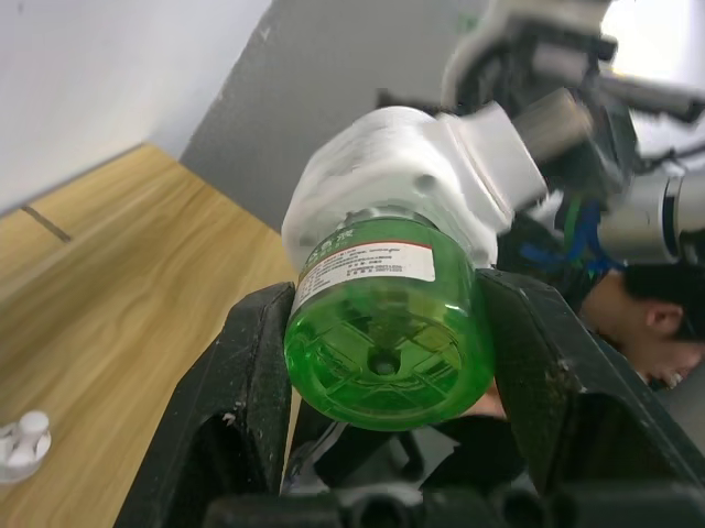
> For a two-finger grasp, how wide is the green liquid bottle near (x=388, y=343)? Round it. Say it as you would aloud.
Four centimetres
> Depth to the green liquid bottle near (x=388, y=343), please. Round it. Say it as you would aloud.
Nine centimetres
